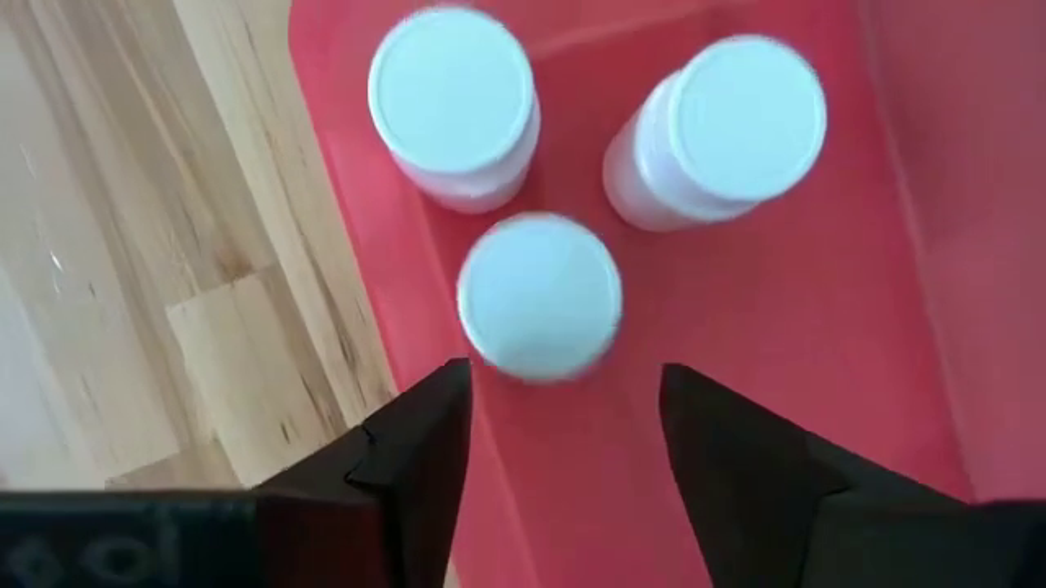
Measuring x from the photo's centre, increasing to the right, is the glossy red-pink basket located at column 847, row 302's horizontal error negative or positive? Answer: positive
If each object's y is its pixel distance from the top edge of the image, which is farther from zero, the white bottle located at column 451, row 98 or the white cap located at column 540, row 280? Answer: the white cap
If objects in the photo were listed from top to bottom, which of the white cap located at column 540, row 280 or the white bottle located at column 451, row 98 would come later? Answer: the white cap
